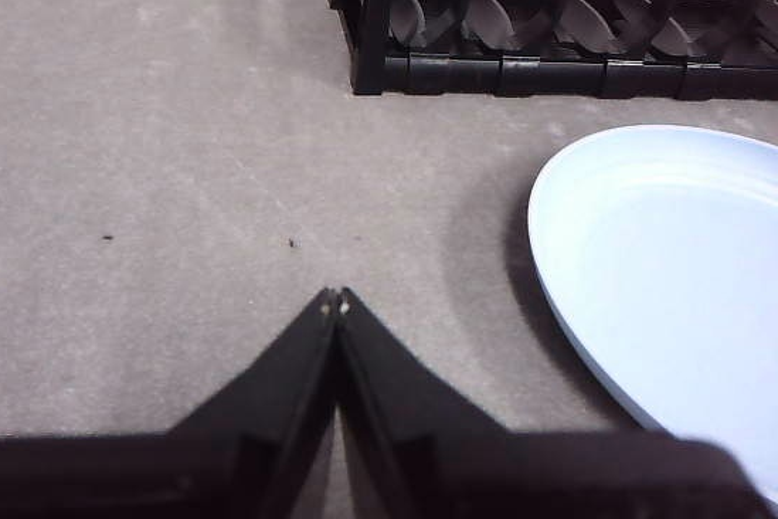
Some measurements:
Q: If the end effector travels 10 centimetres straight along where it's pointed, does it stop short of the plate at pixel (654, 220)?
A: Yes
Q: sideways offset the plate vs gripper
Answer in cm.
A: Right: 14.7 centimetres
